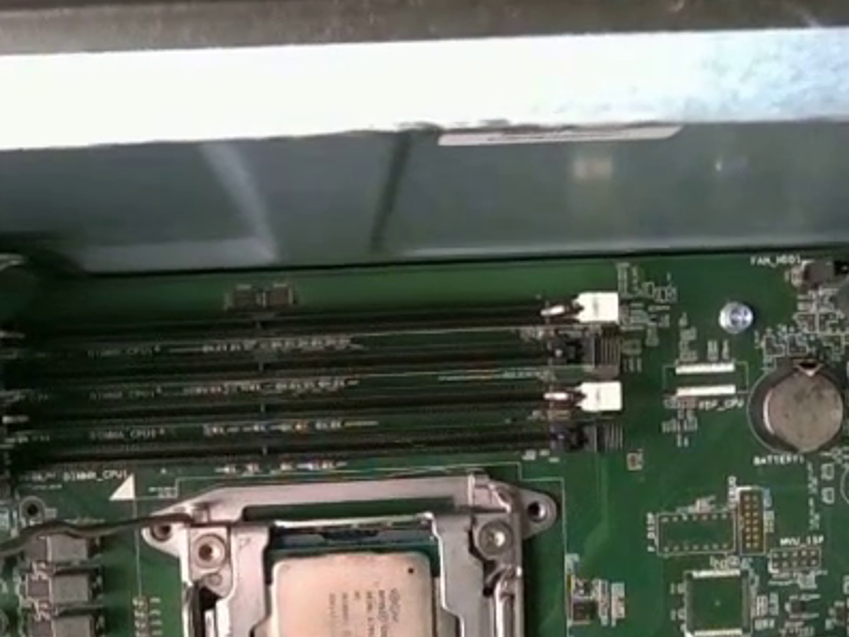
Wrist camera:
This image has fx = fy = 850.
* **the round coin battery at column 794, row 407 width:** 2 centimetres
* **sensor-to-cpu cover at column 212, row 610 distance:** 21 centimetres
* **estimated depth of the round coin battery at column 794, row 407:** 21 centimetres
